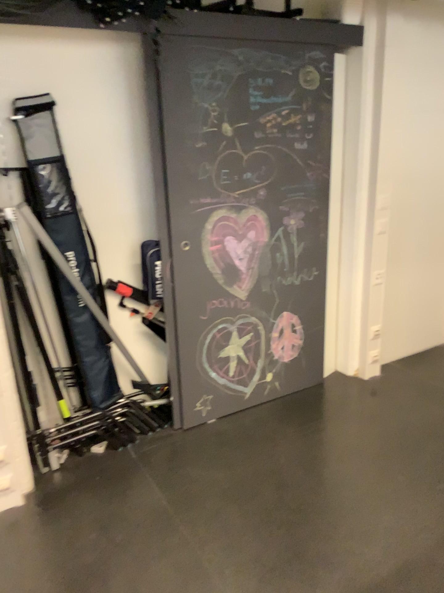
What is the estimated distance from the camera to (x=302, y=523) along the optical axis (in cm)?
205

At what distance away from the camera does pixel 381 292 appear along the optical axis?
323 centimetres

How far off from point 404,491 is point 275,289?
1.23 metres

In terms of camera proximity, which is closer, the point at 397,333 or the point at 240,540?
the point at 240,540

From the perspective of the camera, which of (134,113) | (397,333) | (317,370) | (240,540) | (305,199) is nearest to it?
(240,540)

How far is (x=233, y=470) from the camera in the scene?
2.40 meters

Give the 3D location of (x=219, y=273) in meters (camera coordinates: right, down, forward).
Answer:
(-0.01, -0.09, 2.63)

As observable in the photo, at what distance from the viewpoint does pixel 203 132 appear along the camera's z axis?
239cm

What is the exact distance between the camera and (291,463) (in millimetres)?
2438

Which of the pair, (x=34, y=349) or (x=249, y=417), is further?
(x=249, y=417)

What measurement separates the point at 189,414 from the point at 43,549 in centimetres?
101

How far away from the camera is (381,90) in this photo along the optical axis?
9.13 feet

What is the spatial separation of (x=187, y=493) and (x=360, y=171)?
2.00 metres

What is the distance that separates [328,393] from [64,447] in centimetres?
160

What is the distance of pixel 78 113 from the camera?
236 cm

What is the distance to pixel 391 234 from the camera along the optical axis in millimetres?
3191

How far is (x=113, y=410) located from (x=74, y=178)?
1.24 m

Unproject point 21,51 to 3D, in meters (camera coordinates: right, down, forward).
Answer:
(-0.89, -1.06, 2.17)

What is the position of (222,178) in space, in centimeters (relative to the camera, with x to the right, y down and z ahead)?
(0, -57, 250)

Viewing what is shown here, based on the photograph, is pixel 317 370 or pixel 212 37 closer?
pixel 212 37

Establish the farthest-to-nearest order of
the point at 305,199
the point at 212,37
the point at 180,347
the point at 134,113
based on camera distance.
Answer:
the point at 305,199, the point at 180,347, the point at 134,113, the point at 212,37

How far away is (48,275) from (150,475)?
1.11 m

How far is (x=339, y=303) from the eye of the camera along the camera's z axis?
318cm
